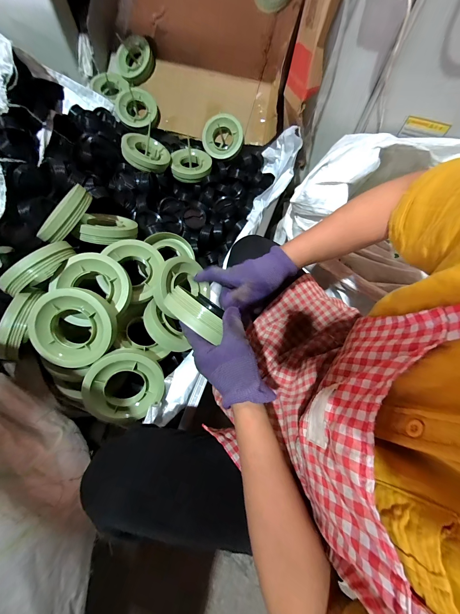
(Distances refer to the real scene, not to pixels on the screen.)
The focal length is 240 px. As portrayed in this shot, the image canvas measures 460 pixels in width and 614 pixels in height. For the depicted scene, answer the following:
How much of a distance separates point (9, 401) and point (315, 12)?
0.972 m

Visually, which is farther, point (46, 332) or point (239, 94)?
point (239, 94)

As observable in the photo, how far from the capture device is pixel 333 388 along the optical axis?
24.0 cm

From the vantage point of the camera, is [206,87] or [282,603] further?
[206,87]

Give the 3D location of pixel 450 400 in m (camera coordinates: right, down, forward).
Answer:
(0.153, 0.064, 0.167)

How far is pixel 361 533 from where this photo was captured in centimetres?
17.8

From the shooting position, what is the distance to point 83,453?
16.72 inches

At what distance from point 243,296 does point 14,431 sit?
1.432 feet

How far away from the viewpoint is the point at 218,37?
2.655 feet

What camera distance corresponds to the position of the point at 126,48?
0.793 meters

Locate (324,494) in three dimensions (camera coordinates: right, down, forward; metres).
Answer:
(0.085, 0.169, 0.218)

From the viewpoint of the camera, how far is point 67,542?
0.317 m

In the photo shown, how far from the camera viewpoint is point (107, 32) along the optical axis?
1003 millimetres

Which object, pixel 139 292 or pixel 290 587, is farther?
pixel 139 292

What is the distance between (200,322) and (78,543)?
1.146 ft

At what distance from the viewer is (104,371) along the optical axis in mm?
424

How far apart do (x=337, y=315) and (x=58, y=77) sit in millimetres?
1086

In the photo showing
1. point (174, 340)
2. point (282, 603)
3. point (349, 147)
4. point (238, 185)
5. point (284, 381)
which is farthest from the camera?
point (238, 185)

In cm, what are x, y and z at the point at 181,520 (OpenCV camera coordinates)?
(-5.6, 24.8, 27.9)

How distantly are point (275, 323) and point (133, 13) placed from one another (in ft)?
3.642

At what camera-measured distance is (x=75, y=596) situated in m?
0.319

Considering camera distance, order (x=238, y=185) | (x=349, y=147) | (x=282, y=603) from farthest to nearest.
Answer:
(x=238, y=185) > (x=349, y=147) > (x=282, y=603)

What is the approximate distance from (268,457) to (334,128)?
0.894 m
